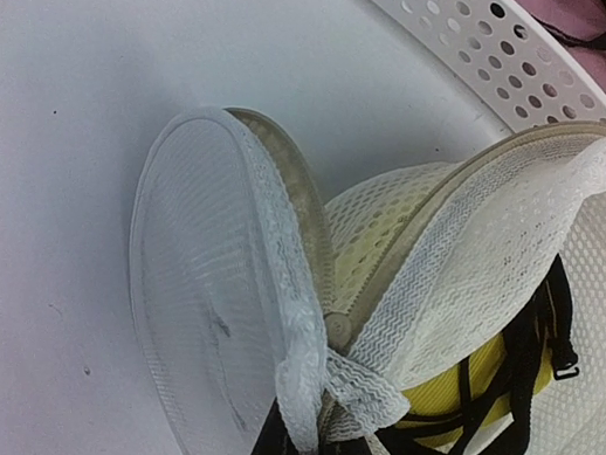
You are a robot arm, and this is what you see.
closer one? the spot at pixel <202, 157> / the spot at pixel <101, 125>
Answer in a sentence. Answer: In the comparison between the spot at pixel <202, 157> and the spot at pixel <101, 125>, the closer to the camera is the spot at pixel <202, 157>.
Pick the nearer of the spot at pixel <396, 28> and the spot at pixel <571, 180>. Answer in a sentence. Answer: From the camera's viewpoint, the closer of the spot at pixel <396, 28> and the spot at pixel <571, 180> is the spot at pixel <571, 180>.
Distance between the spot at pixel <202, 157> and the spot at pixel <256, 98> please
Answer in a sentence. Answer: Measured in 3D, the distance from the spot at pixel <202, 157> to the spot at pixel <256, 98> is 0.104 m.
